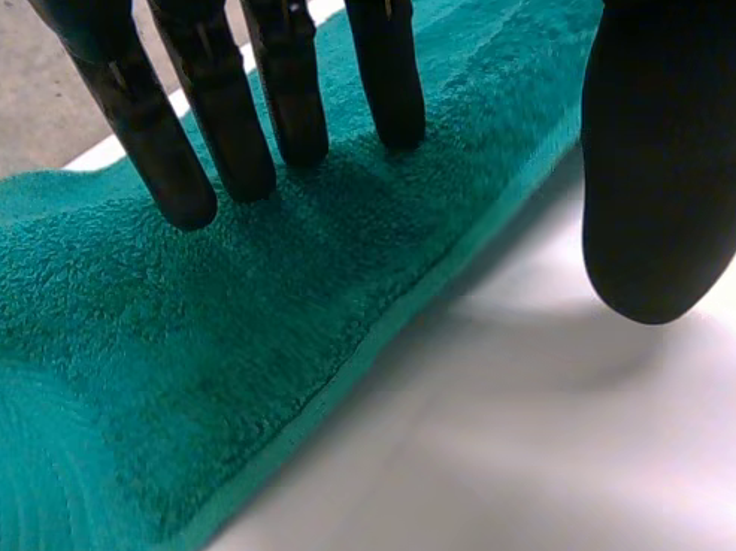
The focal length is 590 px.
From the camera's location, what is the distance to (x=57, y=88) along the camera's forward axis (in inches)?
22.08

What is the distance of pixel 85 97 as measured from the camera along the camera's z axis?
57.9 cm

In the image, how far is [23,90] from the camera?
541 millimetres

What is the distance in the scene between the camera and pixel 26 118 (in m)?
0.55

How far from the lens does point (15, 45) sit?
534 mm
